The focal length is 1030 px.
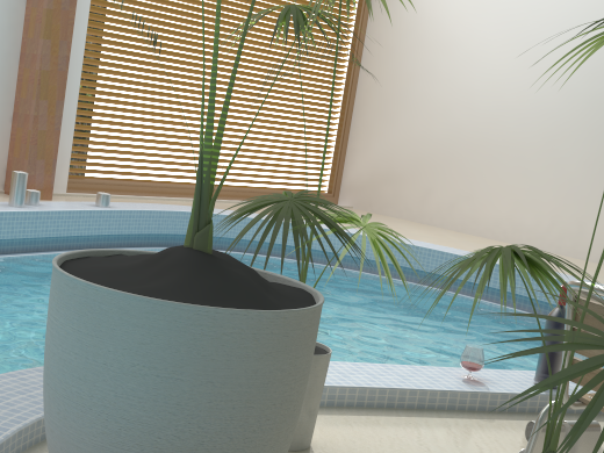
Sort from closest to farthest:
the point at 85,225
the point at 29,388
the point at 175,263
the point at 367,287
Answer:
the point at 175,263 → the point at 29,388 → the point at 85,225 → the point at 367,287

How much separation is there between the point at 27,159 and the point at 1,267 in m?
1.87

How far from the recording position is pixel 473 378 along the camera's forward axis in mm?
4377

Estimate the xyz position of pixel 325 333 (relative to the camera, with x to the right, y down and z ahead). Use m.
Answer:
(0.14, 0.66, 6.39)

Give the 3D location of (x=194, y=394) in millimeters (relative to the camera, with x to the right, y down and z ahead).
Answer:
(-230, 360, 2193)

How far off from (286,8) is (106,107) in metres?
7.08

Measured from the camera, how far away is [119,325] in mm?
2184

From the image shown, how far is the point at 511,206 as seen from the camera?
36.7 feet

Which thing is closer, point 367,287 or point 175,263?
point 175,263

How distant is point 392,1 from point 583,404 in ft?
31.5

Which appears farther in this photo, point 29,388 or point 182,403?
point 29,388

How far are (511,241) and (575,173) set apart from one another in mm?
982

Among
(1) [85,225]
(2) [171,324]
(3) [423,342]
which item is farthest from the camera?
(1) [85,225]

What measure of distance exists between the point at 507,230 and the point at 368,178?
1.90 metres

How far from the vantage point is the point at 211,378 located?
2197mm

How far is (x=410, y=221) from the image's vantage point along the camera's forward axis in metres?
12.0

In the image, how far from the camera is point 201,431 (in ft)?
7.27

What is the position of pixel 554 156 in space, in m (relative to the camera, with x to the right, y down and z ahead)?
(2.59, -0.72, 10.88)

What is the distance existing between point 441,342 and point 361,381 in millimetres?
2790

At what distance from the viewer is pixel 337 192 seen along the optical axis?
1259 centimetres

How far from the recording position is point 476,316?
7.89 meters

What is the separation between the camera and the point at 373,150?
485 inches

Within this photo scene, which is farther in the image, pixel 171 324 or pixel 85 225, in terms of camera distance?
pixel 85 225
